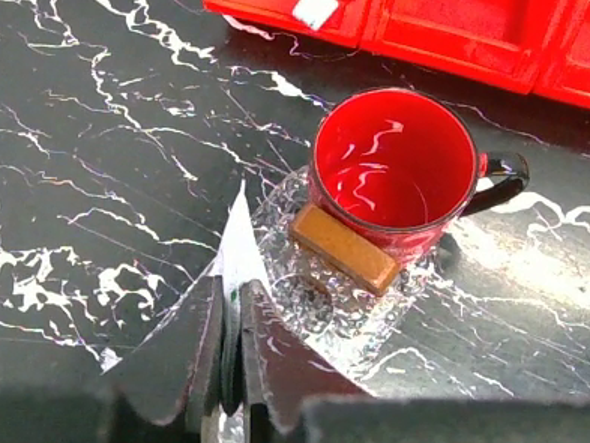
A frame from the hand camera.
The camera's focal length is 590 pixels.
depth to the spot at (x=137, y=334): 364 millimetres
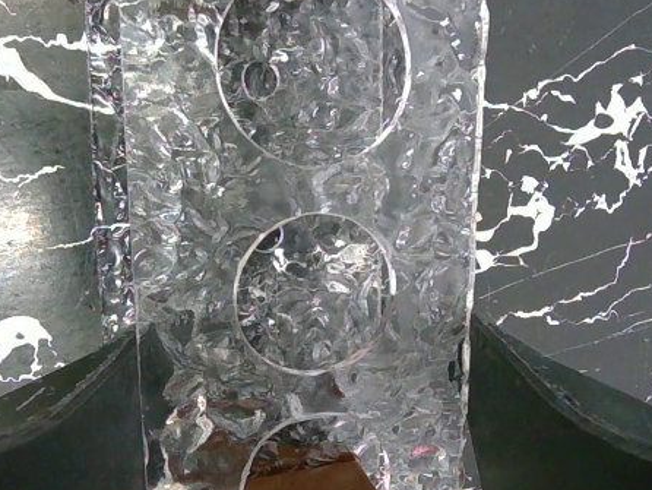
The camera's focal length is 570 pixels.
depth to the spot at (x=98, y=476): 95 millimetres
